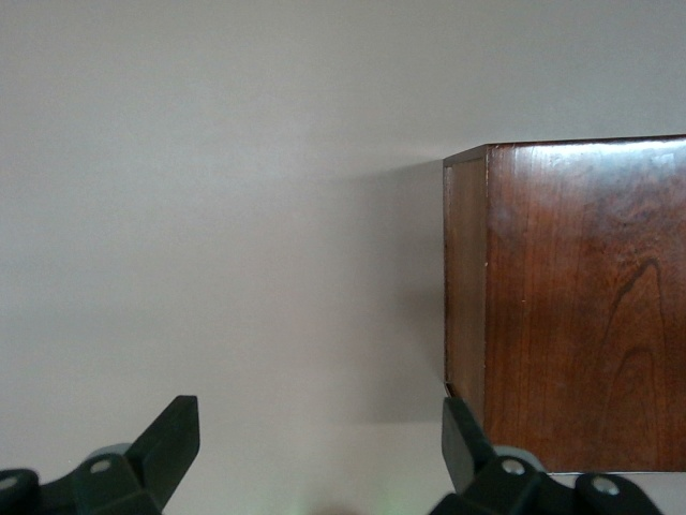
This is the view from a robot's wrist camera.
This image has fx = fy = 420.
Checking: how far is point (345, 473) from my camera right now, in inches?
Somewhere near 26.7in.

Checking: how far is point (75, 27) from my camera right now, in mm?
Looks like 579mm.

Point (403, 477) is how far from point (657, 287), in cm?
roughly 47.7cm

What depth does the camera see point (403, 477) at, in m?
About 0.675m from the camera.

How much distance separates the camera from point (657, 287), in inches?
The camera is 15.7in from point (657, 287).

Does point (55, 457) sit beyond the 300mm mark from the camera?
yes

